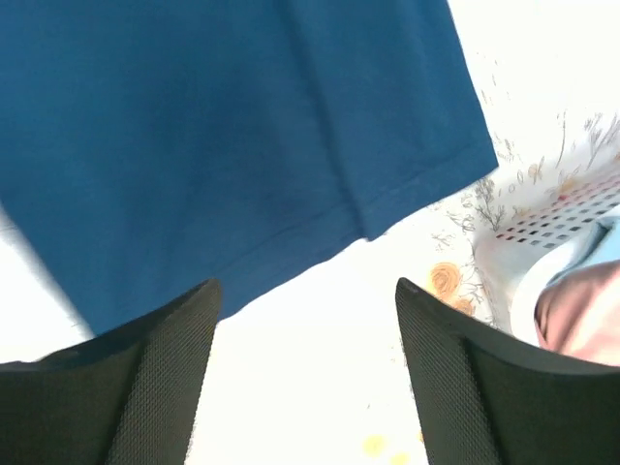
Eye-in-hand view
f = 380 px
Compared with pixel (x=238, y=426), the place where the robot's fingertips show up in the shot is higher.
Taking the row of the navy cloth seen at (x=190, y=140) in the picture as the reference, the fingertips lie below it.
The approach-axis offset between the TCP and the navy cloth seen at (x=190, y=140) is 12.5 centimetres.
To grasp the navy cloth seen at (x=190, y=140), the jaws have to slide left.
